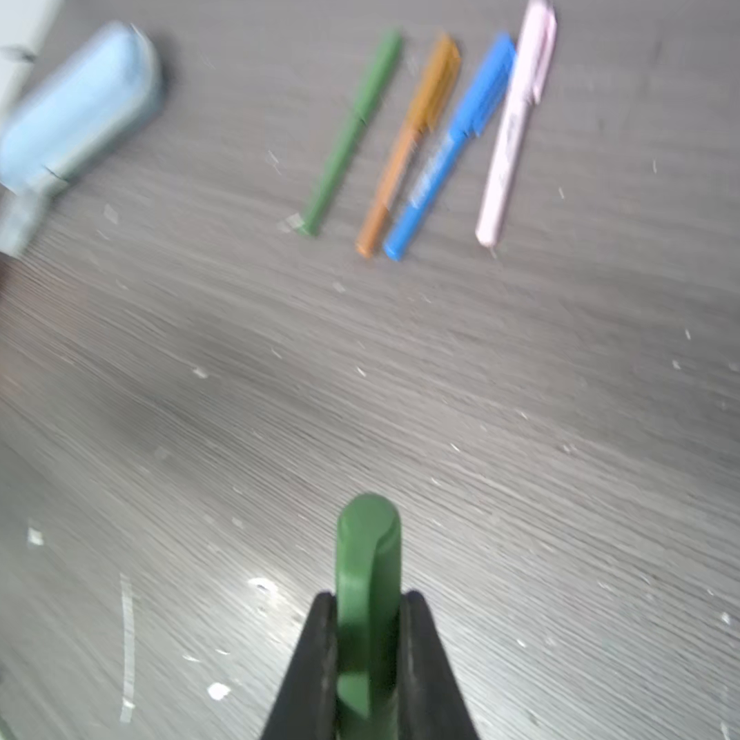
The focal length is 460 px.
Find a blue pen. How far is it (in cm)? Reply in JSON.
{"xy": [487, 90], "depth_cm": 27.5}
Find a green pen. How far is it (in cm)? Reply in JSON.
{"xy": [386, 59], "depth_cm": 31.5}
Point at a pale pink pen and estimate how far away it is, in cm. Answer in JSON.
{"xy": [538, 24], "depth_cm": 26.9}
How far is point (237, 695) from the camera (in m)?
0.26
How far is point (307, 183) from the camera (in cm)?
32.6
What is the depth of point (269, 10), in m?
0.38
